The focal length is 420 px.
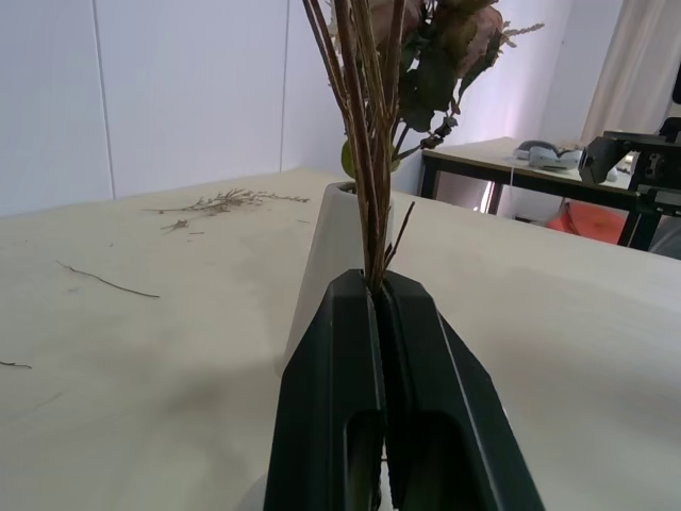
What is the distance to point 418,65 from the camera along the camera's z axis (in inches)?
8.90

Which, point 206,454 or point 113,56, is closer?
point 206,454

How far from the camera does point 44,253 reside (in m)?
0.43

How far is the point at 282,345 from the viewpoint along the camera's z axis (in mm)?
327

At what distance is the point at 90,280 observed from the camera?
391 mm

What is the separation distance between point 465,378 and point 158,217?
0.58 metres

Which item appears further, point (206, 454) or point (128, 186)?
point (128, 186)

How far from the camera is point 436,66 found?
0.22m

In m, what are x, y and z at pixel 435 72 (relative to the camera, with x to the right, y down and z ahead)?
(0.051, -0.098, 0.221)

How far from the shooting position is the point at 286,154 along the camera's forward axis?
2.847ft

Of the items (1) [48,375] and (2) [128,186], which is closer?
(1) [48,375]

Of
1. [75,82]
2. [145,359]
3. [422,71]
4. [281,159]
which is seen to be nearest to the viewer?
[422,71]

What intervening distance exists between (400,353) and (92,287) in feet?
1.28

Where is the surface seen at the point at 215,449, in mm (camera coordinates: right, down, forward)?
(-69, 108, 232)

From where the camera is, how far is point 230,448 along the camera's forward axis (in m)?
0.23

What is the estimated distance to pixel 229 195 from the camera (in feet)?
2.28

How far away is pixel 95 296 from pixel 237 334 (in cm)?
14.1

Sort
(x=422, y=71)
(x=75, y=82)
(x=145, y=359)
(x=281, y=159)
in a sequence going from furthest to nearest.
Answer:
(x=281, y=159), (x=75, y=82), (x=145, y=359), (x=422, y=71)

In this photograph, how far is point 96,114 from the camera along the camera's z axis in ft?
1.87

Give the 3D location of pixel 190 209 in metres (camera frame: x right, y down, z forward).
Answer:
(-0.216, -0.070, 0.610)

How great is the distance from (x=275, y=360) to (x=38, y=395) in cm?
14.8

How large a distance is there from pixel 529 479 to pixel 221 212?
601 mm

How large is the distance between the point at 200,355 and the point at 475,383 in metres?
0.28
